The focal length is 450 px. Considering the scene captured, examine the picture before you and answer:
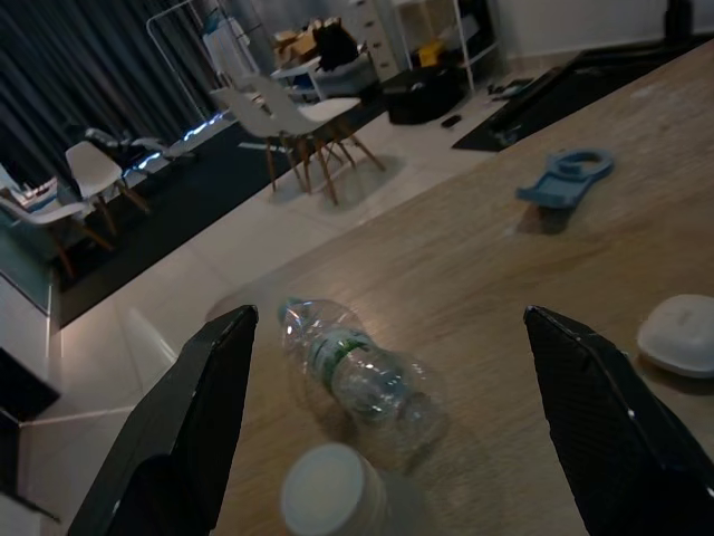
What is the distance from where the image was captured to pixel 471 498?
0.273 meters

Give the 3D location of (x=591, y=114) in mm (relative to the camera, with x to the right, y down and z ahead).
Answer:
(322, -218, 609)

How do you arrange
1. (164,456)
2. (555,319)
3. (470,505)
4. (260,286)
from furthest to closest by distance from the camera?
(260,286) > (470,505) > (555,319) > (164,456)

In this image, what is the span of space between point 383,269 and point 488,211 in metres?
0.142

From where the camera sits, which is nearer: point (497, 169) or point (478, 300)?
point (478, 300)

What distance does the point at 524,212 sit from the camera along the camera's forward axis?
495 mm

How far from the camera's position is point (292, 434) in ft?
1.220

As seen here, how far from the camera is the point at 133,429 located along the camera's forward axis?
0.070 m

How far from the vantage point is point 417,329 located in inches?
16.40

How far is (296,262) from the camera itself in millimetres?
609

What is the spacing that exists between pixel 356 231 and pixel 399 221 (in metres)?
0.064

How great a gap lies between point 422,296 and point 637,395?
0.381 meters

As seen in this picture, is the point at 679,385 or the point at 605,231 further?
the point at 605,231

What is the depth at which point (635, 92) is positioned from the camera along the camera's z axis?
1.995 ft

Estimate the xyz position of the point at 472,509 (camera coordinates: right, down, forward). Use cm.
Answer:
(6.9, 14.1, 26.8)

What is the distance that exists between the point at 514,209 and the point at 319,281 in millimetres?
243

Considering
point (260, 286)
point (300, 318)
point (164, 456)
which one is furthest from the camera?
point (260, 286)

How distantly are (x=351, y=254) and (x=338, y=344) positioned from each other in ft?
0.813

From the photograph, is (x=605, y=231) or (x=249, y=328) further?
(x=605, y=231)

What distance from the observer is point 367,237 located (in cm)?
58.9

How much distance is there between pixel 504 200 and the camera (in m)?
0.532

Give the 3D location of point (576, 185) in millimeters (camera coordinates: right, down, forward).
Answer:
(237, -94, 481)

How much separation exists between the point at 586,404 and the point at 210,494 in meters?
0.068
